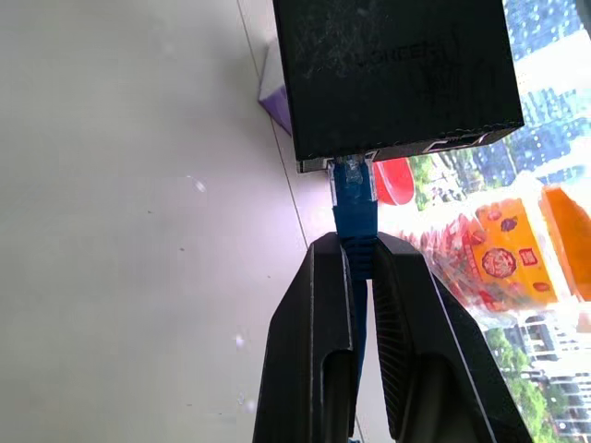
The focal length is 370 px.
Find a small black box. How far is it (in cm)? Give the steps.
Position in the image: (394, 78)
Endpoints: (286, 86), (509, 53)
Size in pixels = √((509 - 286)² + (86 - 53)²) = 225 px
True size ≈ 5.2 cm
Distance from the camera = focal length · true size / size in pixels = 370 · 5.2 / 225 = 8.6 cm
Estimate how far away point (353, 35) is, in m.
0.082
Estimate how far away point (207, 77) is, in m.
0.298
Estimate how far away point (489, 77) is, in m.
0.082
